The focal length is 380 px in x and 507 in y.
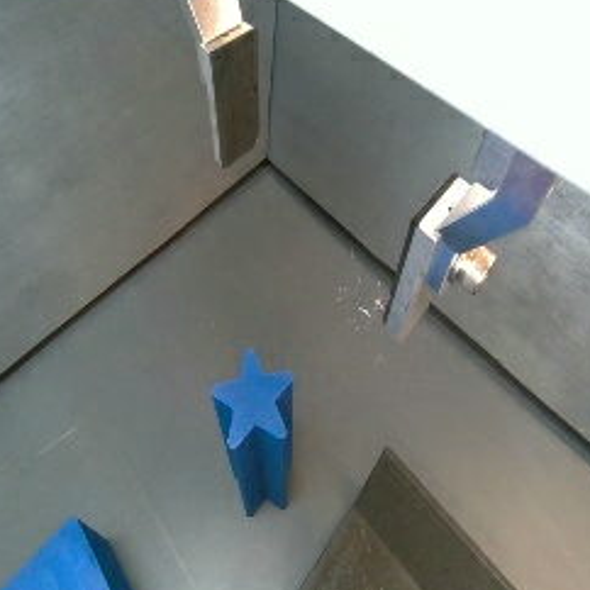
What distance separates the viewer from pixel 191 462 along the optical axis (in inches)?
11.01

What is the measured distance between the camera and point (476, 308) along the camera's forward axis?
0.319m

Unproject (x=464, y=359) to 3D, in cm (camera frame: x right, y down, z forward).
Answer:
(14.3, 4.1, 32.4)

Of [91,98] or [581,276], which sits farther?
[91,98]

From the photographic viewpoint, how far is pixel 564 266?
291mm

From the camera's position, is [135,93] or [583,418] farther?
[135,93]

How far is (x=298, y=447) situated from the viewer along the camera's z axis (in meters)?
0.286

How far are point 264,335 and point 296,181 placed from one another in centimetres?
14.7

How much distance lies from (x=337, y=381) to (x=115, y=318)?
0.200 metres

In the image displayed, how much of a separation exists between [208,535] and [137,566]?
0.048 m

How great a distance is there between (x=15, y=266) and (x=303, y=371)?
0.801 ft

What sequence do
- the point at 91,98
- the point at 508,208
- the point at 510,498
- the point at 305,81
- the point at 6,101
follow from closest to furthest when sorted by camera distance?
the point at 508,208
the point at 510,498
the point at 6,101
the point at 91,98
the point at 305,81

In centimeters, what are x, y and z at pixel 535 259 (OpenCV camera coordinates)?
(18.7, -2.1, 30.0)

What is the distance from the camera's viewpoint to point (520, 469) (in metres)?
0.282

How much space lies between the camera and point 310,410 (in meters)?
0.300

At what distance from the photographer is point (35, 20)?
1.001 ft

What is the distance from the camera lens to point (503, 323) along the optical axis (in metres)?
0.309

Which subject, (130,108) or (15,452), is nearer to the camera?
(15,452)

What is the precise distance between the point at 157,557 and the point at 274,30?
1.240 ft

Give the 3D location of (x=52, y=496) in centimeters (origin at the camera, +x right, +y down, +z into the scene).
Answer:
(-17.4, 10.8, 26.6)

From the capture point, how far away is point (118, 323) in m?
0.334

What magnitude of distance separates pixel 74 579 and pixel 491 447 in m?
0.282

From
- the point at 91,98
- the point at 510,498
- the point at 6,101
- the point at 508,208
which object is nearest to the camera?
the point at 508,208
